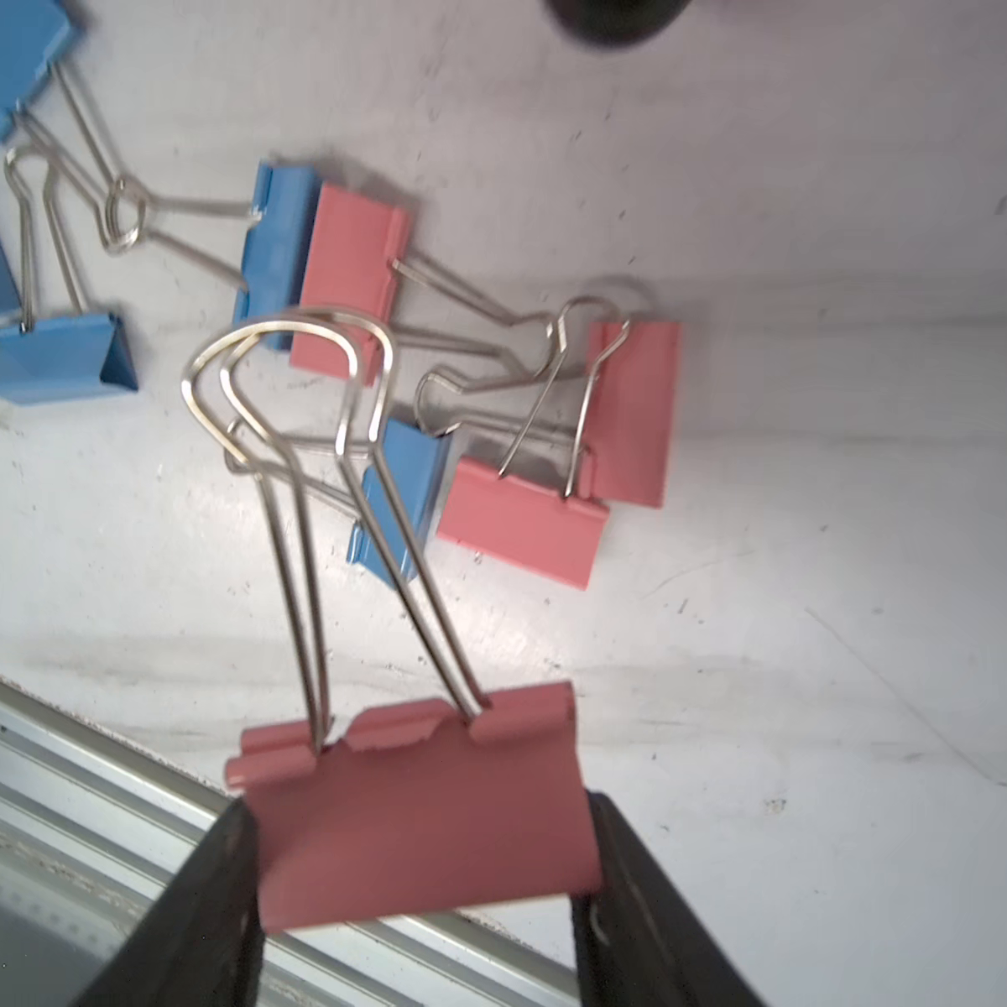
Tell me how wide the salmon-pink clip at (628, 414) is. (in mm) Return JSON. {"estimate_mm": 22}
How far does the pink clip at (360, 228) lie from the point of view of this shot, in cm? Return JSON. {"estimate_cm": 15.8}
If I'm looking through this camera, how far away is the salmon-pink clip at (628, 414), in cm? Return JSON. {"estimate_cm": 16.0}
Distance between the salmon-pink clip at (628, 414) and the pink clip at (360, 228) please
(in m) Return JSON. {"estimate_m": 0.090}
